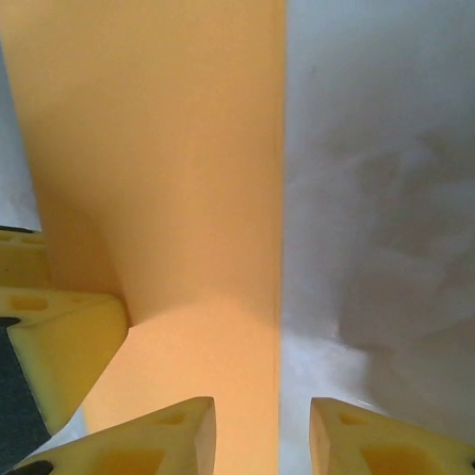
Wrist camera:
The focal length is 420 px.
Quick check: fingertips to the orange sheet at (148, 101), along the approach axis, how far?

about 5.3 centimeters

Point the gripper at the orange sheet: going by the camera picture, up or down?

up

For the orange sheet, what's the left/right correction for the gripper?

3.1 centimeters left

